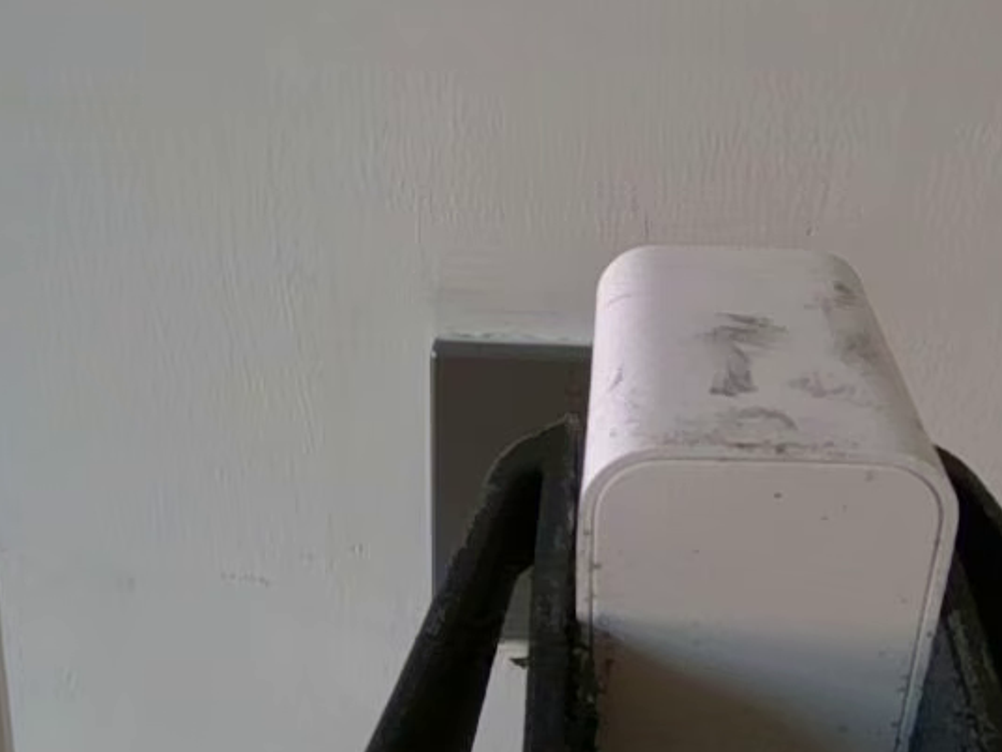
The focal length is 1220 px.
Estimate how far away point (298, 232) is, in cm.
27.4
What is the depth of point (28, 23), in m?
0.246
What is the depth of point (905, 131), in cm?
27.8
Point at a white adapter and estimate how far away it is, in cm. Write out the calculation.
Position in the image: (769, 498)
Edges: (578, 596), (939, 608)
Size in pixels = √((939 - 578)² + (608 - 596)²) = 361 px
Physical size ≈ 2.9 cm
Depth = focal length · physical size / size in pixels = 1220 · 2.9 / 361 = 9.8 cm
